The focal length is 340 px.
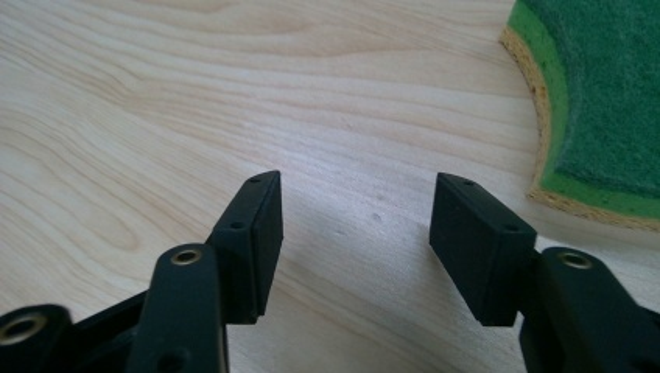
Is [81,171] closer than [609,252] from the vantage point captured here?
No

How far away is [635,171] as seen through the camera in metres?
0.09

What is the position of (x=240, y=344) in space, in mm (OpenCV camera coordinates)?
(-28, 50, 106)

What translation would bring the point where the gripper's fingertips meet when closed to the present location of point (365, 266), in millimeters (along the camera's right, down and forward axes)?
(3, 18, 0)

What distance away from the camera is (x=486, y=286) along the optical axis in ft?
0.24

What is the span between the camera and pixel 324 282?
112mm

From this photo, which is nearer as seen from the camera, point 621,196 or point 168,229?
point 621,196

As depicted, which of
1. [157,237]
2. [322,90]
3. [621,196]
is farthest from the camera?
[322,90]

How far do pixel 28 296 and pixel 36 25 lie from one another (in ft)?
0.54

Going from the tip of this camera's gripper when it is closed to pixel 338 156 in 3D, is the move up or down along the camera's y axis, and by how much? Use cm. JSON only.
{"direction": "up", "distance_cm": 2.1}

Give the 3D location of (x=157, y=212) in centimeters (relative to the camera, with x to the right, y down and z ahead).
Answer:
(-6.6, 1.0, 13.0)

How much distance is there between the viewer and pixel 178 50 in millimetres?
172

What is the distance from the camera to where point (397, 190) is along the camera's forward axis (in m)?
0.12

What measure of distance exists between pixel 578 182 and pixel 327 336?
0.09 meters

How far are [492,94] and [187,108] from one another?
133 millimetres

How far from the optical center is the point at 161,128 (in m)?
0.15

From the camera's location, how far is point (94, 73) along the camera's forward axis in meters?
0.17

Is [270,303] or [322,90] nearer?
[270,303]

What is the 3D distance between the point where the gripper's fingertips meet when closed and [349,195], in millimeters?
14

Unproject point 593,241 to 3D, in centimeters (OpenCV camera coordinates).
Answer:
(8.6, 1.8, 10.8)

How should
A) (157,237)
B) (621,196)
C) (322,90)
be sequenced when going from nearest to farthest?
(621,196) → (157,237) → (322,90)

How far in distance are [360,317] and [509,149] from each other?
83mm

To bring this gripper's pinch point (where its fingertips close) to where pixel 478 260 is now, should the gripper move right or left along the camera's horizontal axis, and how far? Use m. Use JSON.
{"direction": "right", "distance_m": 0.025}

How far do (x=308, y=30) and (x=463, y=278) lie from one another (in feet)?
0.46

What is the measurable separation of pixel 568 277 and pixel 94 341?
0.09 meters

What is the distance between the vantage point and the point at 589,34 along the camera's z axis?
11.2 cm

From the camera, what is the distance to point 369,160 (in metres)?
0.13
